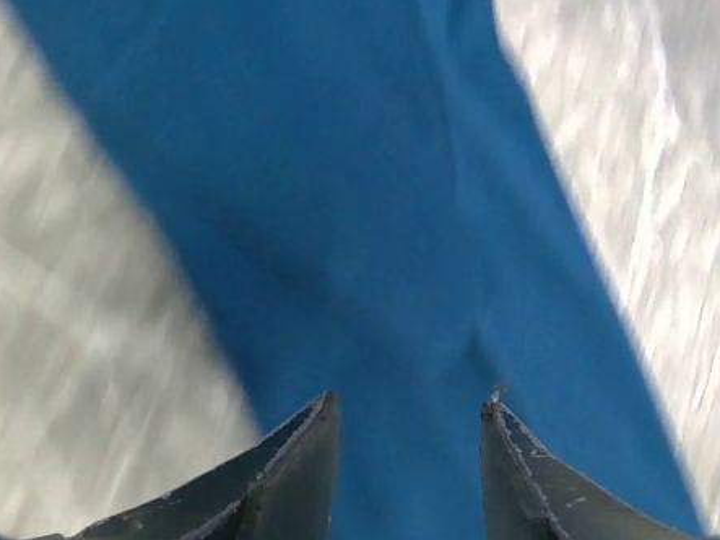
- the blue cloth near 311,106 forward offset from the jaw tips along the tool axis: 16.7 centimeters
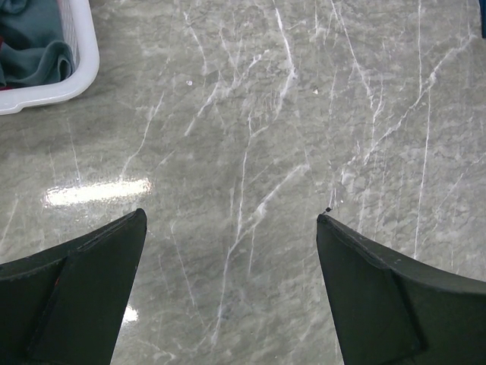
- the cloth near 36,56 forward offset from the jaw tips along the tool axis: 17.7 centimeters
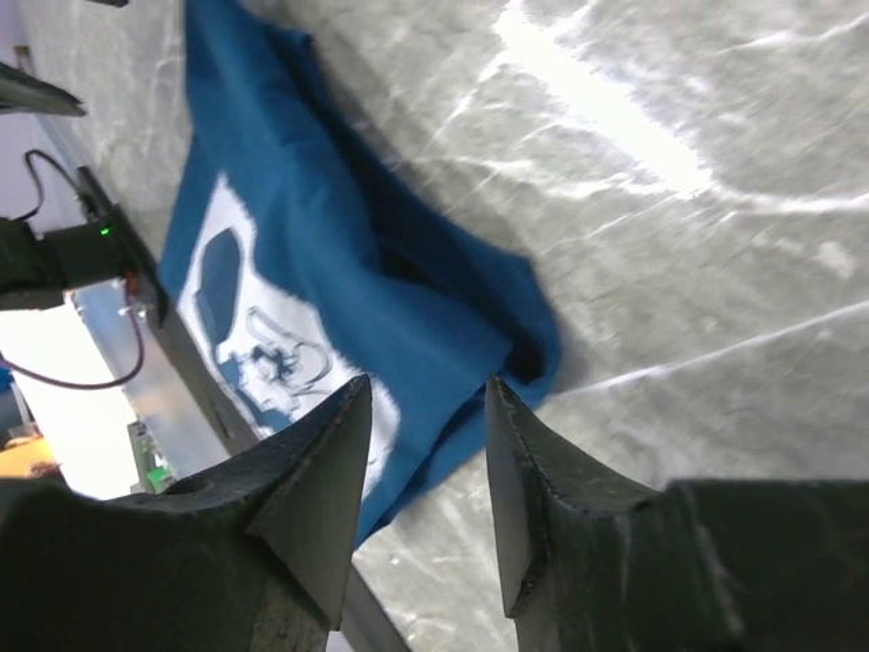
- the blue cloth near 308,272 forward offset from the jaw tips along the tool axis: 7.2 centimeters
